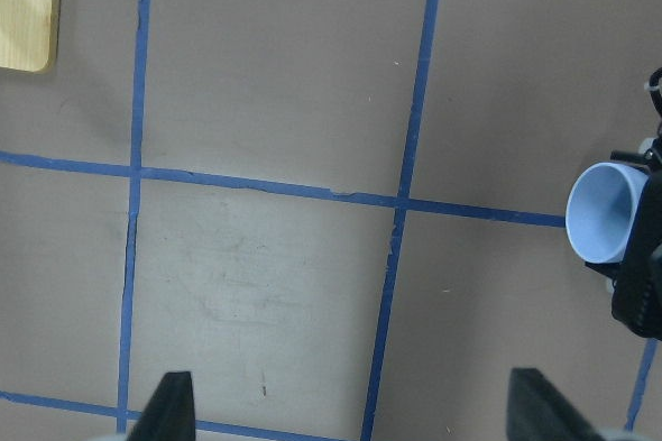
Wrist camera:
Tell the distance of the fingers tips to the cup near column 603, row 200. [mm] Roughly is fine.

356 millimeters

